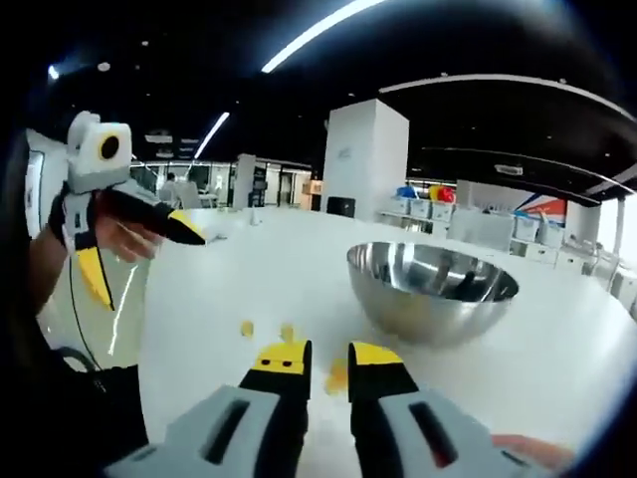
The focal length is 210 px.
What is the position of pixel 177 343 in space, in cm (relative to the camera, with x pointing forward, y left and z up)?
(15.6, 15.4, -10.5)

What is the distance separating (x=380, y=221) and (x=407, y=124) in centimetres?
195.4

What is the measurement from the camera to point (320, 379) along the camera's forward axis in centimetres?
15.1

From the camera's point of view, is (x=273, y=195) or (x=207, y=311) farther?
(x=273, y=195)

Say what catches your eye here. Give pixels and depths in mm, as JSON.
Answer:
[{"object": "bowl", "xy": [428, 289], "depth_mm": 248}]

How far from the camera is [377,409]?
1.99 inches

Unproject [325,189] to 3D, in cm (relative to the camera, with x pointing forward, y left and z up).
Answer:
(351.8, 3.2, 86.8)

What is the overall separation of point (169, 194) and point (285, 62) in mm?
3991

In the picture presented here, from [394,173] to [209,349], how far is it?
3444 millimetres

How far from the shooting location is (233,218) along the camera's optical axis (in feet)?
3.427

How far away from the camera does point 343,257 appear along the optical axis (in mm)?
535

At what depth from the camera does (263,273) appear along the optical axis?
0.377 m

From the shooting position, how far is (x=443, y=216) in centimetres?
215.5

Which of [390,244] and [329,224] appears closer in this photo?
[390,244]

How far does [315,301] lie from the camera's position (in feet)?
0.976

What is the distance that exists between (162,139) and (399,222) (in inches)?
265.39

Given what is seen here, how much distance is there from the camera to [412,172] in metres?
6.270
